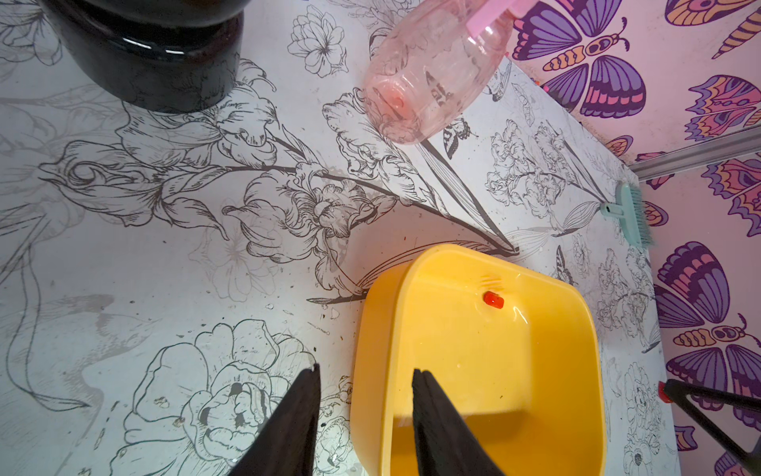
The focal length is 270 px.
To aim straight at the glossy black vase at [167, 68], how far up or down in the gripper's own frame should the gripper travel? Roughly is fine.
up by 10cm
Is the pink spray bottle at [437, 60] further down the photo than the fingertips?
no
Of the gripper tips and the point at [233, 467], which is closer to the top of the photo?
the gripper tips
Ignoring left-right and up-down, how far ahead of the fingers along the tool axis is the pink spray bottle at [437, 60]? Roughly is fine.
about 16cm
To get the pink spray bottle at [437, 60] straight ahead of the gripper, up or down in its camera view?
up
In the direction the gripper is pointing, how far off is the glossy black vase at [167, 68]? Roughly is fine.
about 10cm
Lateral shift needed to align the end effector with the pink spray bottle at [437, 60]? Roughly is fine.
right by 5cm
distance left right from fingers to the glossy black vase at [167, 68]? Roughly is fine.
left by 10cm
